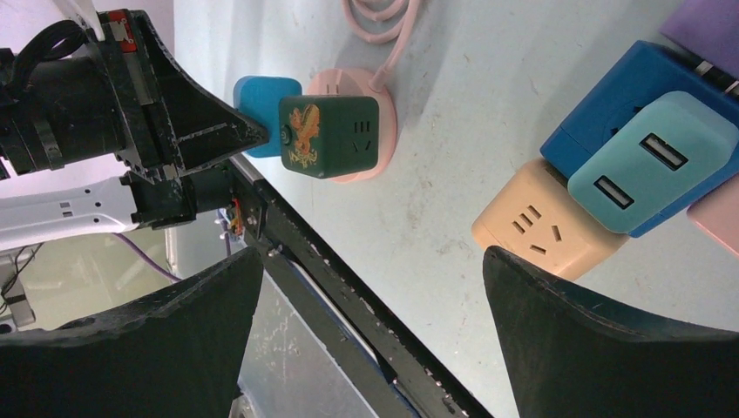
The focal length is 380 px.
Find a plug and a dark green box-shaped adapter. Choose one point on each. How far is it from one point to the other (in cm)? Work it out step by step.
Plug: pixel (532, 221), depth ≈ 18.7 cm
Dark green box-shaped adapter: pixel (329, 138), depth ≈ 25.9 cm
Gap across the image ≈ 12.2 cm
Depth gap = 25.9 − 18.7 = 7.2 cm
Straight-line distance = √(gap across the image² + depth gap²) = √(12.2² + 7.2²) = 14.2 cm
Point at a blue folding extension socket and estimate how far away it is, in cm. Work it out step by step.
Position in the image: (260, 91)
Edge pixels: (267, 77), (267, 157)
Apparent span = 157 − 77 = 80 px
True span ≈ 6.4 cm
Depth = focal length × true span / apparent span = 380 × 6.4 / 80 = 30.4 cm
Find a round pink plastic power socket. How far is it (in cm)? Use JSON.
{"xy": [335, 82], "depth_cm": 32.1}
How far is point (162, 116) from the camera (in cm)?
23.2
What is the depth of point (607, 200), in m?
0.146
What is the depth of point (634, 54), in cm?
15.1
